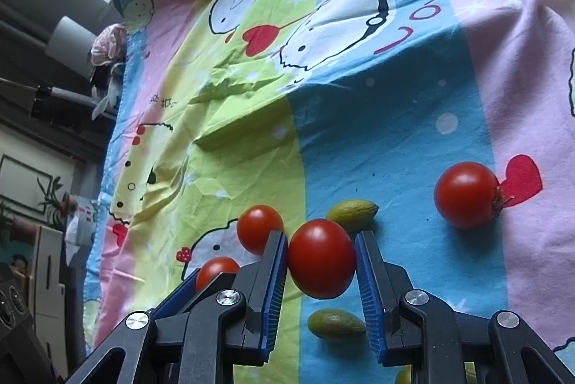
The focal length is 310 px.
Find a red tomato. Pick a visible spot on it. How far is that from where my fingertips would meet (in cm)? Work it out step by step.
Where the fingertips would meet: pixel (323, 246), depth ≈ 12.9 cm
Red tomato: pixel (322, 257), depth ≈ 11.2 cm
Ahead = object depth - fingertip depth = 11.2 - 12.9 = -1.7 cm
Right of the fingertips ≈ -0.1 cm
Down from the fingertips ≈ -0.1 cm
Straight-line distance = √(ahead² + right² + down²) = √((-1.7)² + (-0.1)² + (-0.1)²) = 1.7 cm
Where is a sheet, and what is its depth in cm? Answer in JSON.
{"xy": [352, 14], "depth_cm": 22.3}
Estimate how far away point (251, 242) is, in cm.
18.6
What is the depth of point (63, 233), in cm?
157.6
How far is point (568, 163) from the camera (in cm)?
10.4
